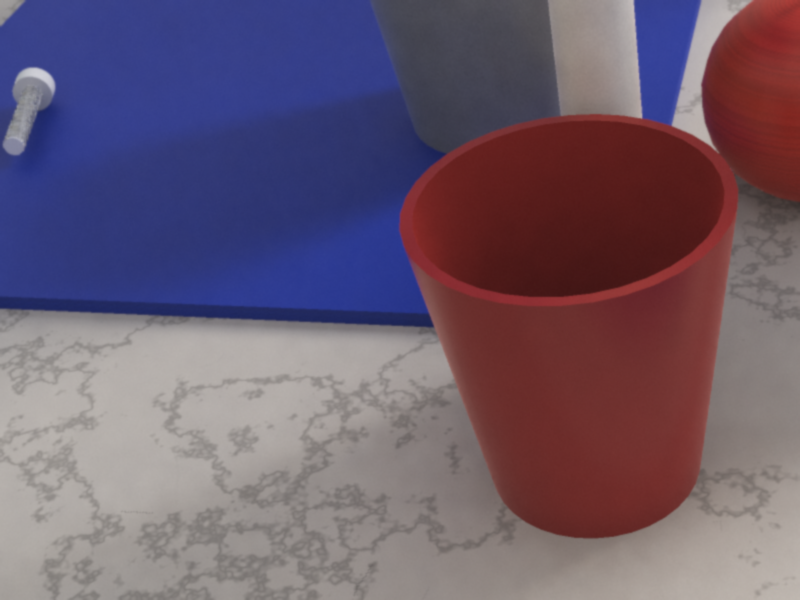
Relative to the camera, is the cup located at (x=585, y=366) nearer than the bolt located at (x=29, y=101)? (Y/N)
Y.

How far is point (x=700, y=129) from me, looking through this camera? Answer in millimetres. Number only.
507

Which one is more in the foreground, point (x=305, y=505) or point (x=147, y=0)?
point (x=305, y=505)

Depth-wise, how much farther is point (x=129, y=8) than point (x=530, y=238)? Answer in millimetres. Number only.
268

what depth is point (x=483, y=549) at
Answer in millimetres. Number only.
370

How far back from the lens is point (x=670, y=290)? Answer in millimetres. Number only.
314

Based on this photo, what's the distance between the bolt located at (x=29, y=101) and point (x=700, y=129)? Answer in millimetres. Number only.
253

